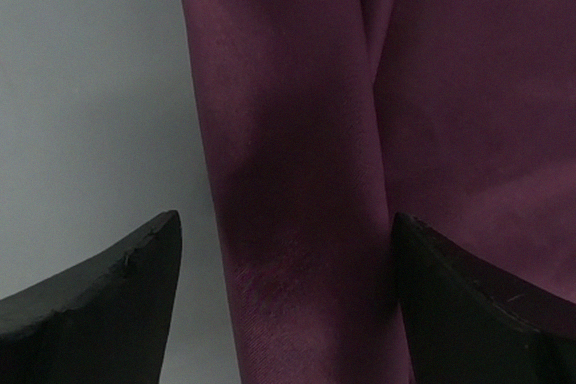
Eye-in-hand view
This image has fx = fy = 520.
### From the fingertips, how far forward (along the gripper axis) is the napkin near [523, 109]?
4.1 centimetres

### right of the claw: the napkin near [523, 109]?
Yes

